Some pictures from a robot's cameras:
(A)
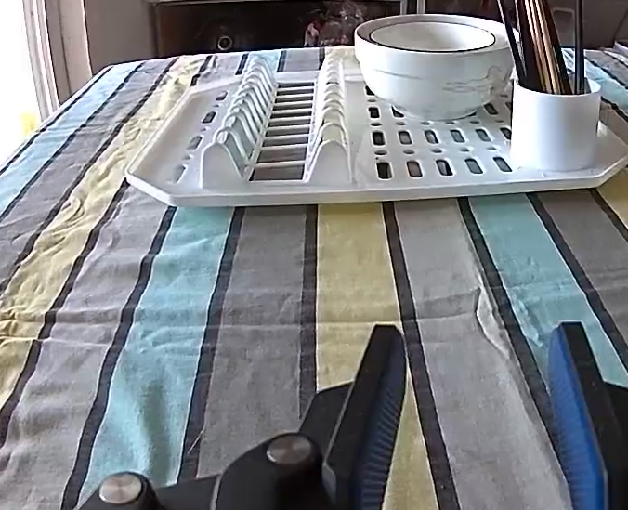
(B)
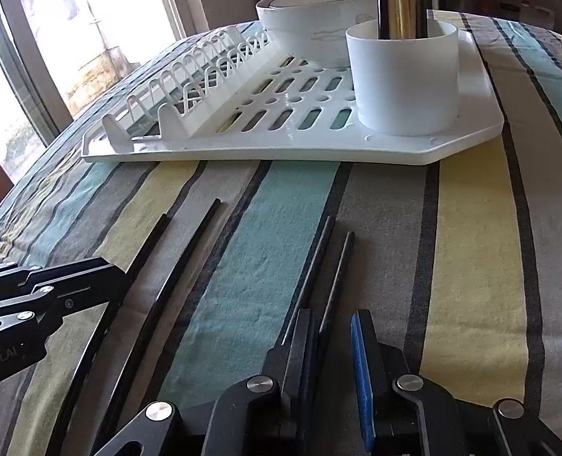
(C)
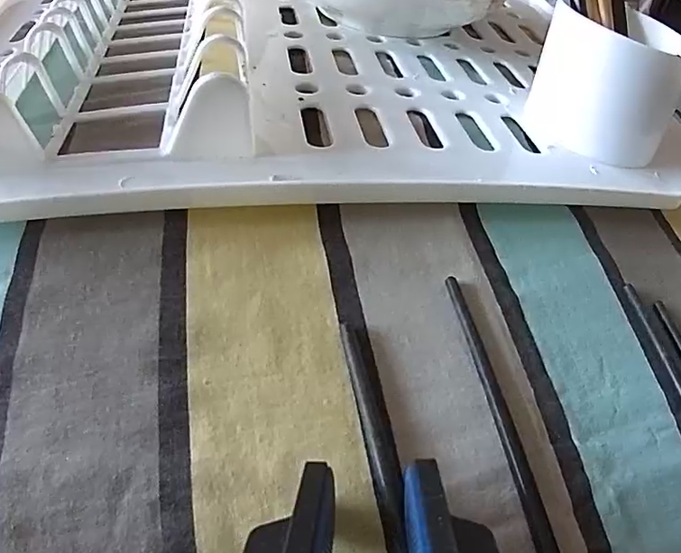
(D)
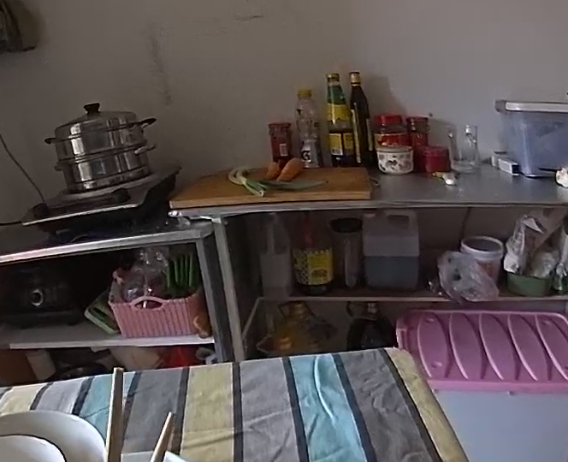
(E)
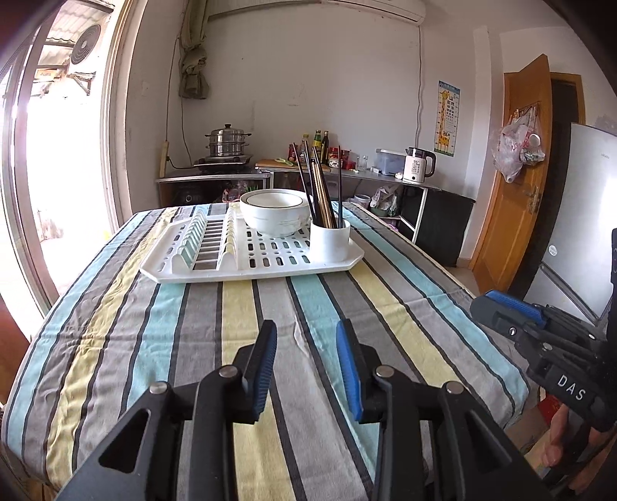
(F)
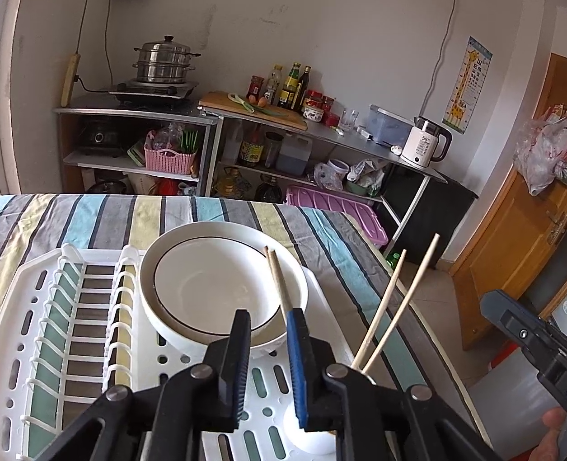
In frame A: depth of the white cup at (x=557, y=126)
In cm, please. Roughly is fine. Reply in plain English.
The camera sees the white cup at (x=557, y=126) at a depth of 37 cm.
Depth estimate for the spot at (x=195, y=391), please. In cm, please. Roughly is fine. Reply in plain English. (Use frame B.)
Along the camera's viewing axis, the spot at (x=195, y=391) is 12 cm out.
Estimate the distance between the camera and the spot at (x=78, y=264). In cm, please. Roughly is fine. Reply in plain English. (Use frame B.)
The z-distance from the camera to the spot at (x=78, y=264) is 16 cm.
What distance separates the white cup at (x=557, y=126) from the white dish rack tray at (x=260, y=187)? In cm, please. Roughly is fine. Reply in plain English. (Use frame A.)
Going straight from the white cup at (x=557, y=126) to the white dish rack tray at (x=260, y=187) covers 22 cm.
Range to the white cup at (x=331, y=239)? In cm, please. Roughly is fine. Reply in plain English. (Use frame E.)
The white cup at (x=331, y=239) lies at roughly 38 cm from the camera.
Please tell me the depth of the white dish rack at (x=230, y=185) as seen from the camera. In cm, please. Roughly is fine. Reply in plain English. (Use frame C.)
Looking through the camera, the white dish rack at (x=230, y=185) is about 17 cm away.
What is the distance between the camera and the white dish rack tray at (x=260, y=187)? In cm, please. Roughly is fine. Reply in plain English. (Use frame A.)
The white dish rack tray at (x=260, y=187) has a depth from the camera of 40 cm.
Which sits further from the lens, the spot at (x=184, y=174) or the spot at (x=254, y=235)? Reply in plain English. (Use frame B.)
Seen from the camera, of the spot at (x=254, y=235) and the spot at (x=184, y=174) the further one is the spot at (x=184, y=174).
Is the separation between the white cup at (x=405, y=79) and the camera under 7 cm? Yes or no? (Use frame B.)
No.
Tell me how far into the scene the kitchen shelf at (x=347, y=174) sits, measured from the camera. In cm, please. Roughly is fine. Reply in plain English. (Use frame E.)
The scene depth at the kitchen shelf at (x=347, y=174) is 136 cm.
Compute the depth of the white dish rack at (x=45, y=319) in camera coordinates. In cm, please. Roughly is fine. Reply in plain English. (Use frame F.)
The white dish rack at (x=45, y=319) appears at a camera distance of 19 cm.
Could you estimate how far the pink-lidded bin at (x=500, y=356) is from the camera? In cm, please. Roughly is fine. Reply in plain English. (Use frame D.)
The camera is separated from the pink-lidded bin at (x=500, y=356) by 120 cm.
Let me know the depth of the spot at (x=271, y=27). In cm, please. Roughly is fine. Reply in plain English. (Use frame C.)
The z-distance from the camera to the spot at (x=271, y=27) is 28 cm.
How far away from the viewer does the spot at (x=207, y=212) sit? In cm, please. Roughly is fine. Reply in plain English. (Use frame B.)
The image puts the spot at (x=207, y=212) at a depth of 19 cm.
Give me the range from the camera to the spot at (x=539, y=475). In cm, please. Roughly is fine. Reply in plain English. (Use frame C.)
The distance between the lens and the spot at (x=539, y=475) is 13 cm.
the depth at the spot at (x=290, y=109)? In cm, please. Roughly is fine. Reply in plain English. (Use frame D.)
The z-distance from the camera to the spot at (x=290, y=109) is 149 cm.
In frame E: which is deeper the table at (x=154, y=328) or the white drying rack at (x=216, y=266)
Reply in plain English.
Between the white drying rack at (x=216, y=266) and the table at (x=154, y=328), the one that lies farther from the camera is the white drying rack.
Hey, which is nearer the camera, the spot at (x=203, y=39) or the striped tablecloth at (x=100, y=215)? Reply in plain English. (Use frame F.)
Of the spot at (x=203, y=39) and the striped tablecloth at (x=100, y=215), the camera is closer to the striped tablecloth at (x=100, y=215).
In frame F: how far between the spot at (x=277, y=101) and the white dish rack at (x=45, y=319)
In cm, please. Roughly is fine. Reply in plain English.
The distance of the spot at (x=277, y=101) from the white dish rack at (x=45, y=319) is about 141 cm.
